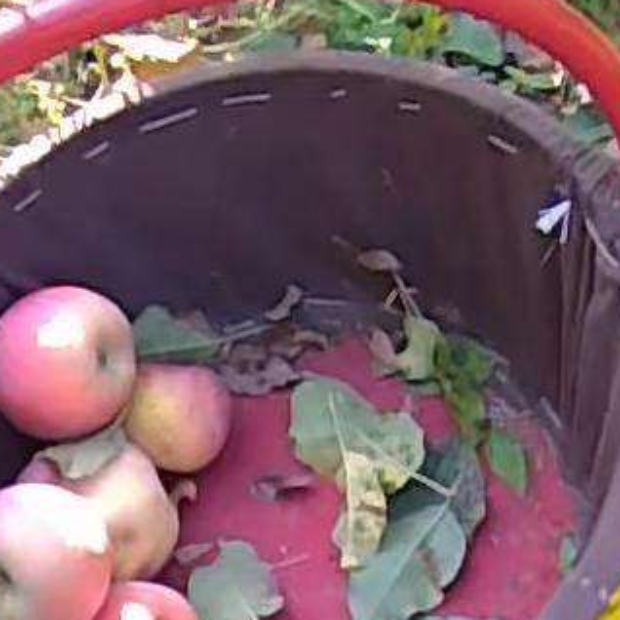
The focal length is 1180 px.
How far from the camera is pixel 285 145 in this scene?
673 millimetres

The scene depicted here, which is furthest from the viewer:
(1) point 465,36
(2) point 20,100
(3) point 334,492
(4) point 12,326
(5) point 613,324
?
(1) point 465,36

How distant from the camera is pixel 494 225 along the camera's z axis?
2.108 ft

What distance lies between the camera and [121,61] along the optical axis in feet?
2.41

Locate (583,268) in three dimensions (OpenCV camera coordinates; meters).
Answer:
(0.128, -0.020, 0.564)

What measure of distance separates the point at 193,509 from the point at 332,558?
0.297 ft

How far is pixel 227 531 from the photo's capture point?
2.229 ft

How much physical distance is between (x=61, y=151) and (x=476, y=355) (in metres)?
0.27

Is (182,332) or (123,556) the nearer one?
(123,556)

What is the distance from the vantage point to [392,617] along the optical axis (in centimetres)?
62.5

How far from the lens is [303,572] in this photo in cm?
65.4

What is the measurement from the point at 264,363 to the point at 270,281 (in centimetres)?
5.4

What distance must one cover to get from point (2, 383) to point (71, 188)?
121 mm

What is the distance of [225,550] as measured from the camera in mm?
671

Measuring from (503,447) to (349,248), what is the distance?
0.482 ft

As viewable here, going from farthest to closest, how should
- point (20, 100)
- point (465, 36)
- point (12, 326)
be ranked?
1. point (465, 36)
2. point (20, 100)
3. point (12, 326)

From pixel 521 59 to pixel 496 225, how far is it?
435 mm

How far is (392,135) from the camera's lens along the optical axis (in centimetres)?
65.6

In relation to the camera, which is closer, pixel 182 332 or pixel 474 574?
pixel 474 574

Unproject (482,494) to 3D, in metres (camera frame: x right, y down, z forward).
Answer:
(0.095, 0.102, 0.663)

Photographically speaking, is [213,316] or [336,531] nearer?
[336,531]

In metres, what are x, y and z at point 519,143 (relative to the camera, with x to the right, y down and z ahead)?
(0.104, -0.083, 0.597)

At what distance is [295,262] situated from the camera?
72.5cm
